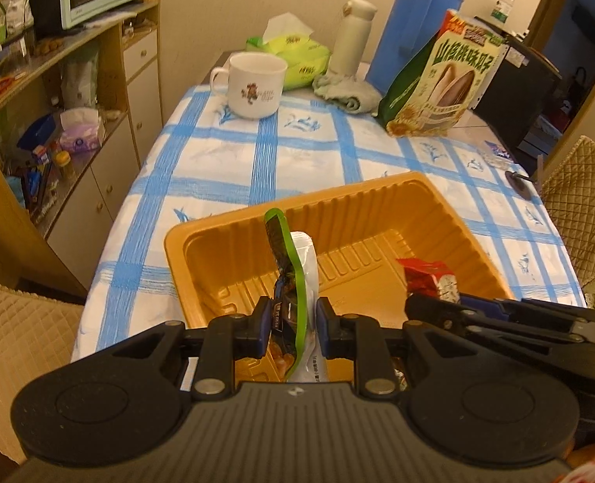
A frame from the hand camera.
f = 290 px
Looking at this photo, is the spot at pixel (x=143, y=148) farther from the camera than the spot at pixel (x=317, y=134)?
yes
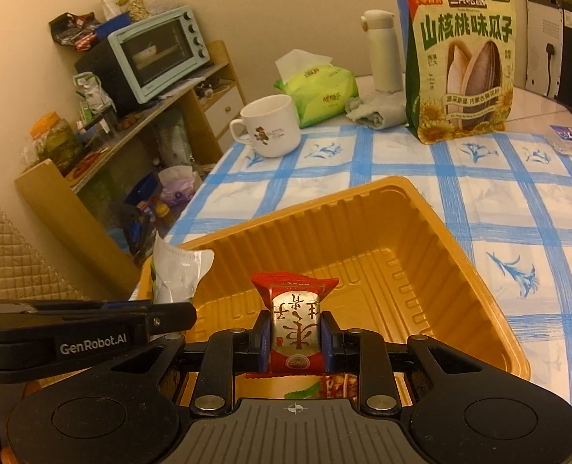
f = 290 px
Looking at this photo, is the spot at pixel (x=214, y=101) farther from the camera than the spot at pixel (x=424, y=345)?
yes
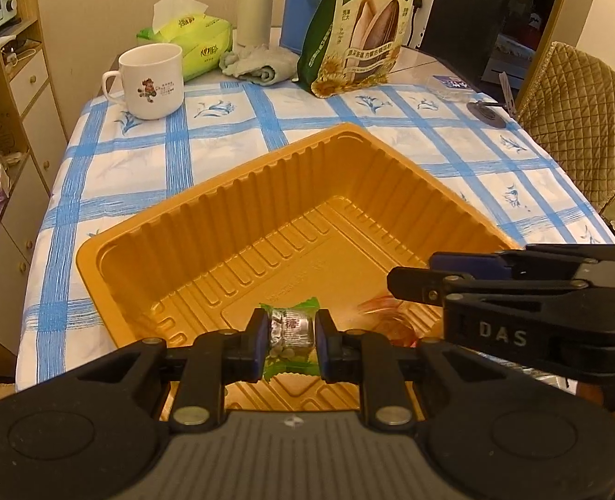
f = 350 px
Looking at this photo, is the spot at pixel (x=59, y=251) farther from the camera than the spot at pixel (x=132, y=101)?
no
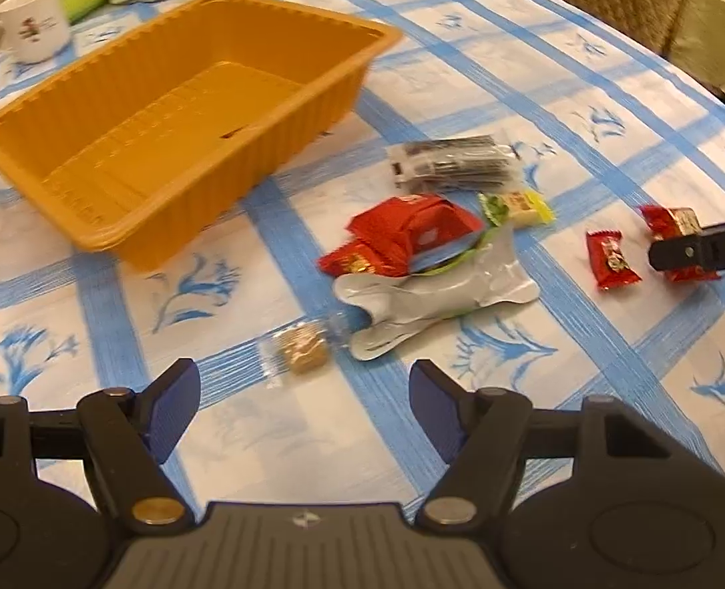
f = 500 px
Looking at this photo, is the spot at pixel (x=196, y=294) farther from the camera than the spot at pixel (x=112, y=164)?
no
